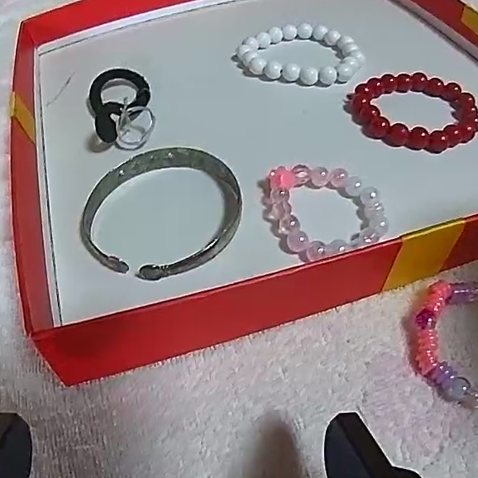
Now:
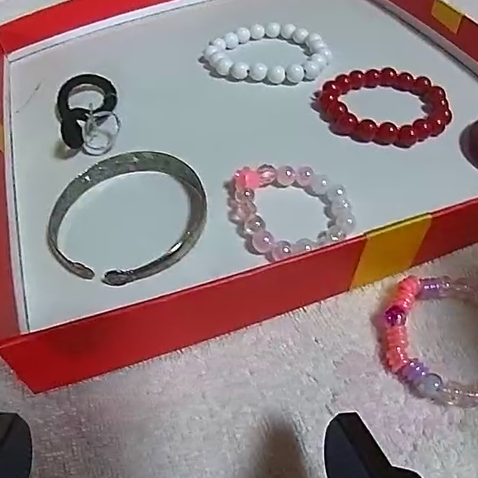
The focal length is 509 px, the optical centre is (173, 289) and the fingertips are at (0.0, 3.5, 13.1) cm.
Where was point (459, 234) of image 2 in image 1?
out of view
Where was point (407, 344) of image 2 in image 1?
[436, 347]
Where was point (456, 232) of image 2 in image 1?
out of view
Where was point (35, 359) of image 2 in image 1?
[68, 351]
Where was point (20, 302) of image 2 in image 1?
[52, 293]
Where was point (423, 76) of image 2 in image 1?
[453, 82]
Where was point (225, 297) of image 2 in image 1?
[259, 295]
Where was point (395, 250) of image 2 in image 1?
[428, 254]
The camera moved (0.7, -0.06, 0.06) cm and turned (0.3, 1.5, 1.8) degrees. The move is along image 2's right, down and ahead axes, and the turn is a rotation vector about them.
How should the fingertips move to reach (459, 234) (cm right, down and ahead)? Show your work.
Match in image 1: out of view, so can't triangulate
Depth ~ 15.7 cm
Right of the camera ~ 10.0 cm
Down from the camera ~ -1.9 cm
From the fingertips = (right, down, depth) - fingertips = (10.0, -1.9, 15.7) - (0.0, 3.5, 13.1) = (10.0, -5.4, 2.6) cm
Between the fingers? no
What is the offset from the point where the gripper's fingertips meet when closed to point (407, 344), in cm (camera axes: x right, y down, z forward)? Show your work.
Match in image 1: (436, 347)
Lens distortion: too large to triangulate
Depth ~ 14.9 cm
Right of the camera ~ 7.4 cm
Down from the camera ~ 1.8 cm
From the fingertips = (right, down, depth) - fingertips = (7.4, 1.8, 14.9) - (0.0, 3.5, 13.1) = (7.4, -1.7, 1.8) cm
Between the fingers? no
